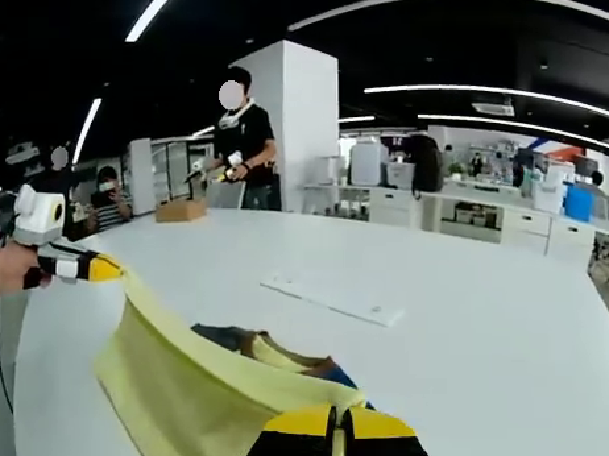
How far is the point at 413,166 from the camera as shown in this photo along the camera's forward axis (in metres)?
2.249

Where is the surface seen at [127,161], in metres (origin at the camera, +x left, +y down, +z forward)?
(3.950, -1.623, 5.214)

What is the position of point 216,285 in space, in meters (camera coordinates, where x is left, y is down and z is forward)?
(0.195, 0.121, 0.585)

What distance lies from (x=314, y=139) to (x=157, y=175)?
13.414 ft

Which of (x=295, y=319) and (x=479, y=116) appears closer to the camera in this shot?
(x=295, y=319)

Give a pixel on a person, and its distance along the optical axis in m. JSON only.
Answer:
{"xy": [241, 144], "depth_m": 1.837}

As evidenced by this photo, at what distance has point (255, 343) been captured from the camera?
363mm

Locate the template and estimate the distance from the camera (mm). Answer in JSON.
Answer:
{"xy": [334, 299], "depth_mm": 489}

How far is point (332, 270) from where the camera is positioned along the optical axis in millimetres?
617

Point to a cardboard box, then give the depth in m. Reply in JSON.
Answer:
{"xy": [181, 211], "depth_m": 1.381}

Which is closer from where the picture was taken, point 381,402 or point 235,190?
point 381,402

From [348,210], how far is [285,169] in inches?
33.54

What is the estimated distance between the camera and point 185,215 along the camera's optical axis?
136.9 centimetres

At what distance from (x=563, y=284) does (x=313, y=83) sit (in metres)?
3.503

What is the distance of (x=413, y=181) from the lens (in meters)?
2.264

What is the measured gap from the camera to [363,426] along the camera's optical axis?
0.248 feet

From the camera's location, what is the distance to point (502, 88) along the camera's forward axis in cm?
394.8

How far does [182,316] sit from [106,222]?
1.989 meters

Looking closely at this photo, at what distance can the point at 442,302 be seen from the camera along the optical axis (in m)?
0.444

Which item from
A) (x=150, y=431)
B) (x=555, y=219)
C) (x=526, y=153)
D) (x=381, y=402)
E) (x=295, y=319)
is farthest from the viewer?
(x=526, y=153)
